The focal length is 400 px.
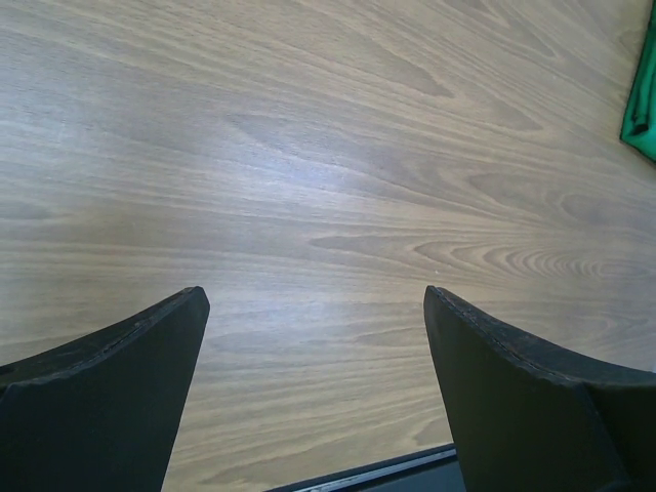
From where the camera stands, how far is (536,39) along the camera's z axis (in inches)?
14.95

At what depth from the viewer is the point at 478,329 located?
0.100 meters

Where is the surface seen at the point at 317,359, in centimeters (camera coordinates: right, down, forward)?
(-1.0, 7.8, 29.1)

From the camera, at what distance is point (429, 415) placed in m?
0.366

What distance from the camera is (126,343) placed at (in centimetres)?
9.3

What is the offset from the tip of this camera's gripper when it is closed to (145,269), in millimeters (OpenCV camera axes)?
(-97, -7, 72)

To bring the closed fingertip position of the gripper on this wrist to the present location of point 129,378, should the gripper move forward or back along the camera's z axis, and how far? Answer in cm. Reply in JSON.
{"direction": "back", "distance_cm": 5.5}

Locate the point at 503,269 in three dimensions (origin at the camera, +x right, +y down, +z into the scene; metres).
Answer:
(0.172, 0.017, 0.397)

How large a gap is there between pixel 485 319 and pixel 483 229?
286 mm

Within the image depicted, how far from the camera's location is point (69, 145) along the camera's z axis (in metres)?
0.196

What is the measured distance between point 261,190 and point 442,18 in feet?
0.673

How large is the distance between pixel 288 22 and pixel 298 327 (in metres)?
0.198

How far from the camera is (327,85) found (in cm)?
26.7

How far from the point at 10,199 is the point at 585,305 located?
0.571 meters

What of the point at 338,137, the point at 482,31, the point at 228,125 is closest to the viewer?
the point at 228,125

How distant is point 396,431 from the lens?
0.344 metres

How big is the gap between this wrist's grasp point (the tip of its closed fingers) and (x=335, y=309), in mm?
147

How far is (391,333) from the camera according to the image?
1.072ft

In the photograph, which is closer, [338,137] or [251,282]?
[251,282]

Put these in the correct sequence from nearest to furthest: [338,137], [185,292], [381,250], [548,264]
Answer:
[185,292] < [338,137] < [381,250] < [548,264]

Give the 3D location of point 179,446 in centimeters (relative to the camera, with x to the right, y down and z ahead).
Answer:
(-9.3, 12.0, 24.5)

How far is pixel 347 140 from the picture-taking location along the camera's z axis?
281mm

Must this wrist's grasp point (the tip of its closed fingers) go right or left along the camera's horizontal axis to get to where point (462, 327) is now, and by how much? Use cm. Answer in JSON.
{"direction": "right", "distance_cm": 4.3}

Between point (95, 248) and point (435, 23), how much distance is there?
289mm

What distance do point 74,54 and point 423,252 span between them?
265 millimetres

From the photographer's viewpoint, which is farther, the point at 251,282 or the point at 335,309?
the point at 335,309
